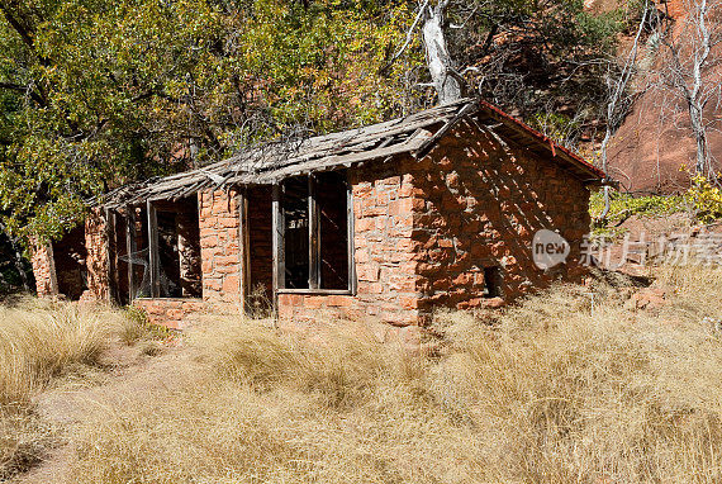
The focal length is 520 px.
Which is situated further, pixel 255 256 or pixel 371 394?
pixel 255 256

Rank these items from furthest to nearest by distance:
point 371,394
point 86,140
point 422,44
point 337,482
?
point 422,44
point 86,140
point 371,394
point 337,482

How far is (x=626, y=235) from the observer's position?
12.3 m

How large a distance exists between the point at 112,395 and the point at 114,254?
229 inches

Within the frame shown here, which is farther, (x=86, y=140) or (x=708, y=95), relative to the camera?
(x=708, y=95)

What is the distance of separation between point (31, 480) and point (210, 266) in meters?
4.68

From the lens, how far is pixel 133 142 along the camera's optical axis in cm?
1205

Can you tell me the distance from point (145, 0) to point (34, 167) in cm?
460

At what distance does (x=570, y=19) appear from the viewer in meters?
17.5

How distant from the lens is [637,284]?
9.63 m

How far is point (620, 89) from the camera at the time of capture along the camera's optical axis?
14.5 meters

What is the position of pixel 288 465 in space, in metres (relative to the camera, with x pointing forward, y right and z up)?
(3.26, -0.47, -1.42)

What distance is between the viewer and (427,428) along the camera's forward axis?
12.1 ft

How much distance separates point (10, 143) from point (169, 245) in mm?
4223

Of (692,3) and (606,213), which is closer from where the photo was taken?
(606,213)

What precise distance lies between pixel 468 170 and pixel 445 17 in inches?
339

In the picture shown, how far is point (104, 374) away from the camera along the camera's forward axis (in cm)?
586

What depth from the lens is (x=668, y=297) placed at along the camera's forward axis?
8390mm

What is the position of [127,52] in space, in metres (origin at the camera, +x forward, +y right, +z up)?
(10.25, -4.78, 3.87)

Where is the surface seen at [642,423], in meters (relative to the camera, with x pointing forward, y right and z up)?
(3.68, 1.86, -1.21)

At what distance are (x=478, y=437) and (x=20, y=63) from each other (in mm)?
13373

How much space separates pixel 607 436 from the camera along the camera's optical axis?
3.52 metres

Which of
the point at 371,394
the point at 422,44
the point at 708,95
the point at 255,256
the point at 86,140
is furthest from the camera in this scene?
the point at 708,95
